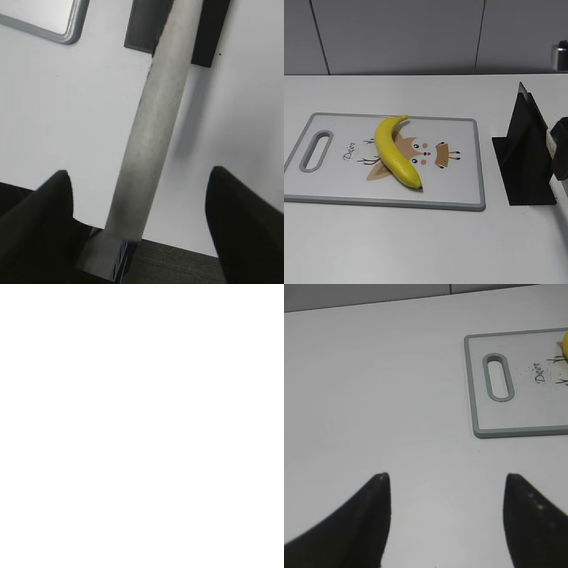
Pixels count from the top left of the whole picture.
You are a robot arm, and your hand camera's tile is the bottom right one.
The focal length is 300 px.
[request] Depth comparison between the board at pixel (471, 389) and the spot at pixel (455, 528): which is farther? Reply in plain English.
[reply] Measured from the camera, the farther of the board at pixel (471, 389) and the spot at pixel (455, 528) is the board at pixel (471, 389).
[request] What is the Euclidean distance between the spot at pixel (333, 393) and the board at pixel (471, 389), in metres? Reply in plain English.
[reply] The actual distance between the spot at pixel (333, 393) and the board at pixel (471, 389) is close to 0.225 metres.
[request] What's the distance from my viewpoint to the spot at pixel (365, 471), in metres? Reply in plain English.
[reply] In camera coordinates, the spot at pixel (365, 471) has a depth of 0.401 metres.
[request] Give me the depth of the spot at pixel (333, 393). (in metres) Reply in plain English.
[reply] Looking through the camera, the spot at pixel (333, 393) is about 0.500 metres away.
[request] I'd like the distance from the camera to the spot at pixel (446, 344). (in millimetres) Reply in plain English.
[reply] The camera is separated from the spot at pixel (446, 344) by 547 millimetres.
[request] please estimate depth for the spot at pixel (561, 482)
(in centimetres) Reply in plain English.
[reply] The spot at pixel (561, 482) lies at roughly 35.8 centimetres from the camera.
